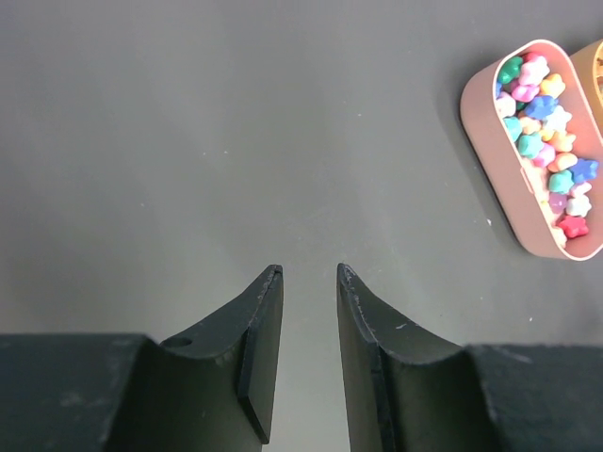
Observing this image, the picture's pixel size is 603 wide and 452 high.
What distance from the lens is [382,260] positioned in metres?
0.297

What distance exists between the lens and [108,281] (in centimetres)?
23.0

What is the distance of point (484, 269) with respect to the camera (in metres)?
0.333

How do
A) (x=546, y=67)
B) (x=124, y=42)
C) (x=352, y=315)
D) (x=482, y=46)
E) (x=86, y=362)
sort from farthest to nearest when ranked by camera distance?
(x=482, y=46)
(x=546, y=67)
(x=124, y=42)
(x=352, y=315)
(x=86, y=362)

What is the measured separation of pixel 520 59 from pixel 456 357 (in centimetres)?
35.5

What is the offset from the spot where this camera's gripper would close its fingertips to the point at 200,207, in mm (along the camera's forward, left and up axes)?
(101, 73, 32)

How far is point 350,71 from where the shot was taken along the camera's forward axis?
290 mm

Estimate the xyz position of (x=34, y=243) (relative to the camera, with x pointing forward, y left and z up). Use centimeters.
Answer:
(21.7, 16.2, -1.0)

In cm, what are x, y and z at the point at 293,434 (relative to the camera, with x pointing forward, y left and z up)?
(26.9, 0.9, -15.3)

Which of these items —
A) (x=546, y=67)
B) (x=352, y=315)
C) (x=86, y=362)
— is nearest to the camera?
(x=86, y=362)

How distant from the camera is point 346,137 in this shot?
288mm

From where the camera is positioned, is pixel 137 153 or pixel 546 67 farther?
pixel 546 67

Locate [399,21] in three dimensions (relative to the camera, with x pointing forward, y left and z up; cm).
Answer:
(30.7, -7.9, 17.3)

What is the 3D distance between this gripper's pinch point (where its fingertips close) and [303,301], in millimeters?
130

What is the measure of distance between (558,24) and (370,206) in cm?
29.1

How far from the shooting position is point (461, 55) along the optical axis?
32.8 cm

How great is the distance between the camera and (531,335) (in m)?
0.352

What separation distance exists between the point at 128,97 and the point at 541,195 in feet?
1.198

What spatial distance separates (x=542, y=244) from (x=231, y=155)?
272 mm

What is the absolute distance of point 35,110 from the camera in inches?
8.60

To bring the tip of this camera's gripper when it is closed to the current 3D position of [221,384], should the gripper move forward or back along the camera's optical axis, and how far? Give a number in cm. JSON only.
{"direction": "back", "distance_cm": 9.7}

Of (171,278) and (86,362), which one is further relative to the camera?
(171,278)

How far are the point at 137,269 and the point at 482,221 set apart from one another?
11.36 inches

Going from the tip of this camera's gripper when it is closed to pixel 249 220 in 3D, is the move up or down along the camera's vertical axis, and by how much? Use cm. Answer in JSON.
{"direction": "up", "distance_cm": 2.3}

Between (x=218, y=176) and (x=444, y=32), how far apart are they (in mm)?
238

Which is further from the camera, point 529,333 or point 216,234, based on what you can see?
point 529,333

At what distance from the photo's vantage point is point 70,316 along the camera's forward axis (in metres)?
0.223
